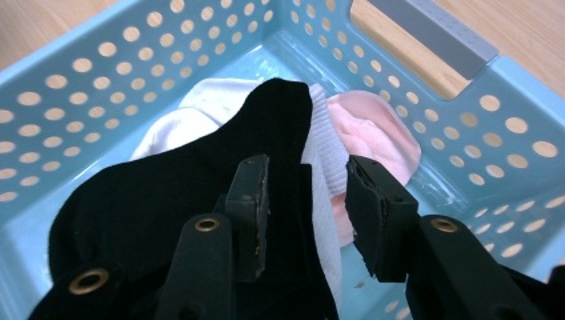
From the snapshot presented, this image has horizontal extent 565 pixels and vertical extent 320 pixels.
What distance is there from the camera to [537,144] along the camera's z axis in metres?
0.129

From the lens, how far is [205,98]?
0.679 feet

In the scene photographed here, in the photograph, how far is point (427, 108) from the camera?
169 mm

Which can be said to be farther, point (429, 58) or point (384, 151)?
point (429, 58)

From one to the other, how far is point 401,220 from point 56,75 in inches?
6.77

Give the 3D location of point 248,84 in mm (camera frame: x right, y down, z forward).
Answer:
(-24, -54, 207)

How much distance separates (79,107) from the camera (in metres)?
0.166

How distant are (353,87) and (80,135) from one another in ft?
0.606

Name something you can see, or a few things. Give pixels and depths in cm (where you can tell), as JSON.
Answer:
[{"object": "white ribbed sock", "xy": [320, 148]}, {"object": "grey strip", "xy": [432, 32], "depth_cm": 13.8}, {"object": "pale pink sock", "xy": [373, 134], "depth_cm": 18.7}]

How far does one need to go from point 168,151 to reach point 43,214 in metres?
0.101

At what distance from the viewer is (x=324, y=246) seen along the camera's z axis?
147 mm

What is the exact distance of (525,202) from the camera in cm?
13.8

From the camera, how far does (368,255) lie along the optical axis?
0.082m

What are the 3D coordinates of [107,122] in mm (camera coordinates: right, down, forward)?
(-113, -24, 187)

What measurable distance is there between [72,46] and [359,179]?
0.490 ft

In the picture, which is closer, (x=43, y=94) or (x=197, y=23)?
(x=43, y=94)

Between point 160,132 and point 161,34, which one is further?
point 160,132

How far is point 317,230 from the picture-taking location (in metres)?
0.146
